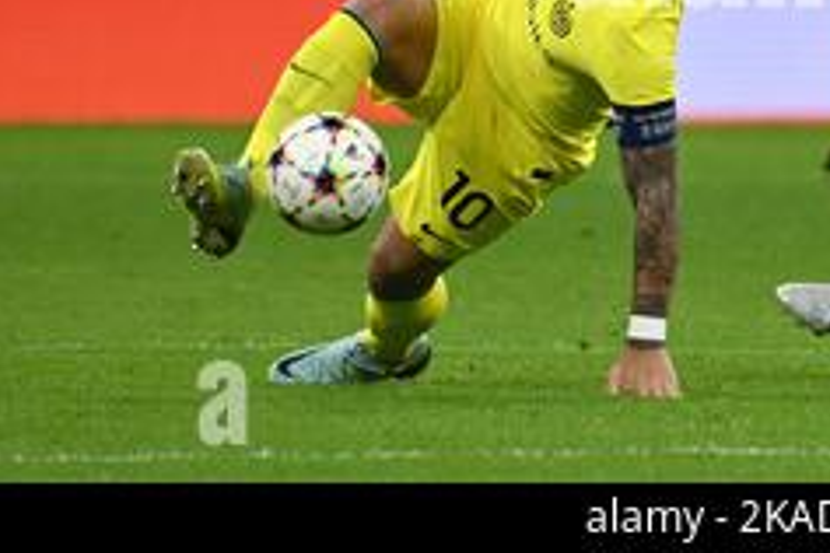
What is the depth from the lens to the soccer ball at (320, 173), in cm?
1003.9
